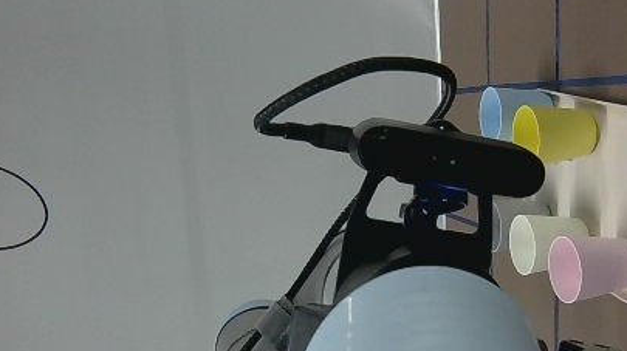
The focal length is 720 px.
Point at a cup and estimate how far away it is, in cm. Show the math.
Location: (590, 268)
Endpoints: (595, 237), (595, 296)
Apparent size = 296 - 237 = 59 px
Real size ≈ 6.6 cm
Distance from the camera = focal length · real size / apparent size = 720 · 6.6 / 59 = 80.5 cm
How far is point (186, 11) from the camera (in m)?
1.99
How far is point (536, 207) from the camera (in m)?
1.03
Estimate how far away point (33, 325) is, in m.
2.09
